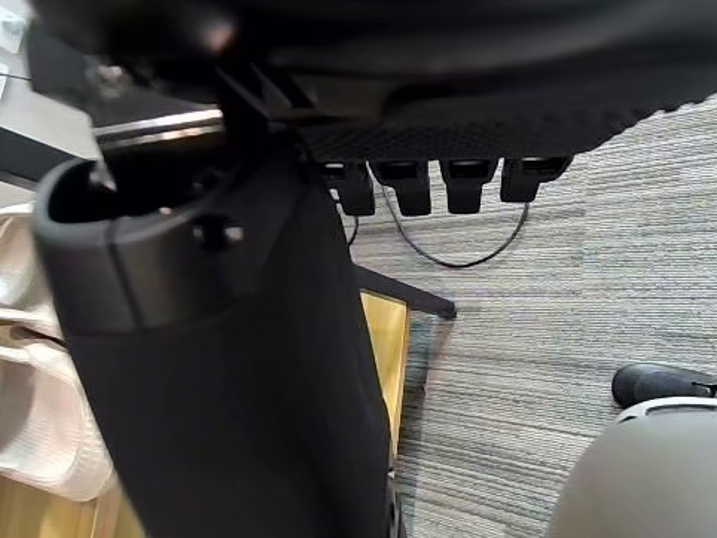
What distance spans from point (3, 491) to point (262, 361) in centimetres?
48.1

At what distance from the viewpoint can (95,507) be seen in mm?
316

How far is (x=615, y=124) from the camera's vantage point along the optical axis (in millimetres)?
58

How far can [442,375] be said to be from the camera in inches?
26.38

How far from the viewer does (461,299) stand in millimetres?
677

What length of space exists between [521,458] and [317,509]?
0.60 m

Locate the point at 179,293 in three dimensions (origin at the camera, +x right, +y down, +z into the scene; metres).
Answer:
(-0.017, 0.002, 0.045)

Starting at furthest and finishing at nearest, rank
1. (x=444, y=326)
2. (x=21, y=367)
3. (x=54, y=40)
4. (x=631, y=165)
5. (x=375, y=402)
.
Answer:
(x=444, y=326), (x=631, y=165), (x=21, y=367), (x=375, y=402), (x=54, y=40)

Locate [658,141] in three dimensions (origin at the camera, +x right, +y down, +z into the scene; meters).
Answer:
(0.393, -0.168, 0.549)

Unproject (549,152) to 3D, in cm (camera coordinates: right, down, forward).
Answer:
(3.0, -1.9, 6.8)

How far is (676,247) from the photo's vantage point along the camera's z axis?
20.12 inches

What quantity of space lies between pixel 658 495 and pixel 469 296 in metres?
0.56

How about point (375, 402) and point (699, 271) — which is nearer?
point (375, 402)

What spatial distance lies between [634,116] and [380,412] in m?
0.06

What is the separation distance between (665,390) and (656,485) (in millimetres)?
433

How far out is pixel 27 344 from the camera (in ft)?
1.11

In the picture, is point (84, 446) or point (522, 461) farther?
point (522, 461)

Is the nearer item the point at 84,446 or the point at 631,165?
the point at 84,446

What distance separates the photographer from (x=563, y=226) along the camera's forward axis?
0.60m

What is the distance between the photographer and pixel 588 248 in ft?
1.89

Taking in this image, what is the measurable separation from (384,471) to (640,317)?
56.6 cm

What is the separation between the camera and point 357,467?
6.1 centimetres

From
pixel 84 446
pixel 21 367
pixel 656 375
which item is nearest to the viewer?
pixel 84 446
